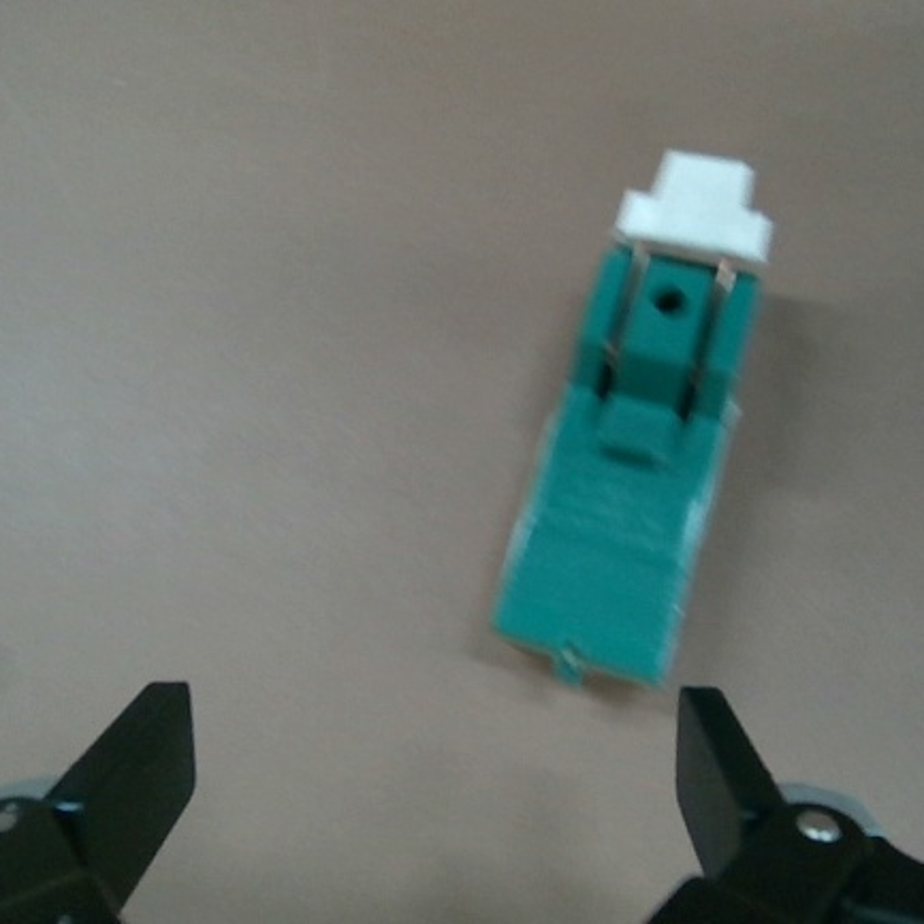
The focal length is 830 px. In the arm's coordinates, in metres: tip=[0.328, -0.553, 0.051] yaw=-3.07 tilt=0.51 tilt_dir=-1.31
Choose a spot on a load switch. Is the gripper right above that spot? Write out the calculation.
Load switch: at (651, 474)
Spot straight below the gripper: (475, 745)
Error right in the image ≈ 0.051 m
Error up in the image ≈ 0.065 m
Image right, in the arm's axes = (cos(yaw), sin(yaw)) = (cos(-3.07), sin(-3.07)) = (-0.997, -0.072)
Image up, in the arm's axes = (-sin(yaw), cos(yaw)) = (0.072, -0.997)
Move = error right × image right + error up × image up = 0.051 × (-0.997, -0.072) + 0.065 × (0.072, -0.997) = (-0.046, -0.068) m
New position = tip + move = (0.328, -0.553) + (-0.046, -0.068) = (0.282, -0.621) m
Length of the move = √((-0.046)² + (-0.068)²) = 0.082 m
Lined up (within 0.02 m)? 0.082 ≥ 0.02, so no
